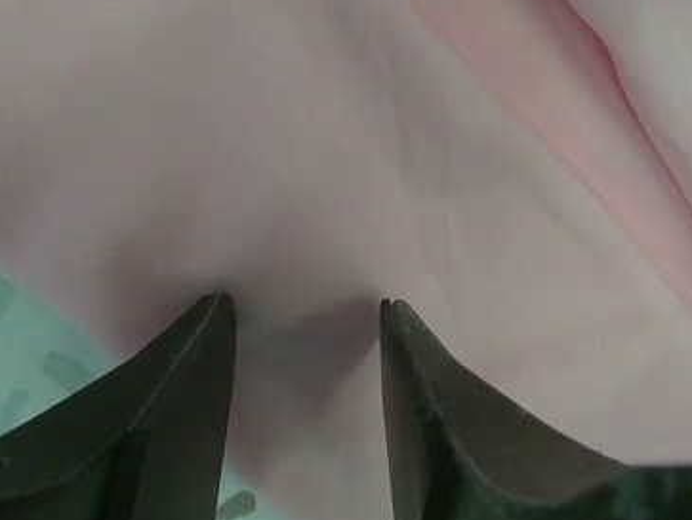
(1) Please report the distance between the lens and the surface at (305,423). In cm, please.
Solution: 17.1 cm
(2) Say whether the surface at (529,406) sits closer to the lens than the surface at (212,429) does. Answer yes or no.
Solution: no
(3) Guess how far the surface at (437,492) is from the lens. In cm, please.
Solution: 7.5 cm
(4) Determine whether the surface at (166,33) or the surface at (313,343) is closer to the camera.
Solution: the surface at (166,33)
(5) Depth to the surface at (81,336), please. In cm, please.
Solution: 15.3 cm
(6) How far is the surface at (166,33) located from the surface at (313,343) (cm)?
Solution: 7.2 cm
